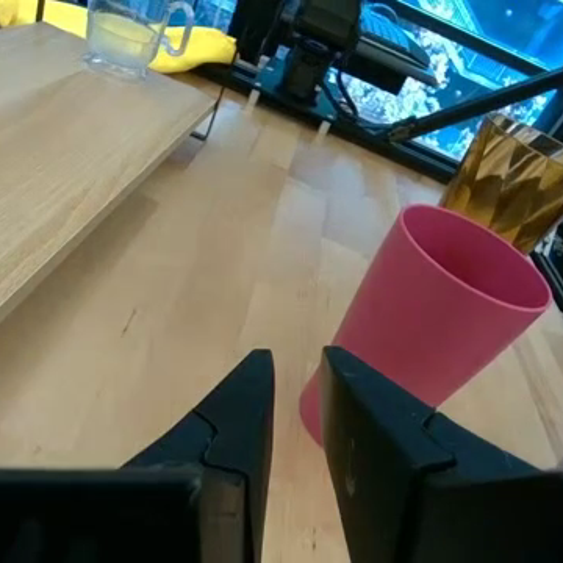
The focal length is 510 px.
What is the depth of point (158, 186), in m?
0.449
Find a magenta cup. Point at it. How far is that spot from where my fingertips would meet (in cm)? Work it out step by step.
Where the fingertips would meet: pixel (296, 375), depth ≈ 11.0 cm
Magenta cup: pixel (432, 327), depth ≈ 21.6 cm
Forward = object depth - fingertip depth = 21.6 - 11.0 = 10.6 cm
Right of the fingertips ≈ 6.8 cm
Down from the fingertips ≈ -0.2 cm
Distance = √(forward² + right² + down²) = √(10.6² + 6.8² + (-0.2)²) = 12.6 cm
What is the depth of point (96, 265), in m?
0.341
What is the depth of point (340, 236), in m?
0.496
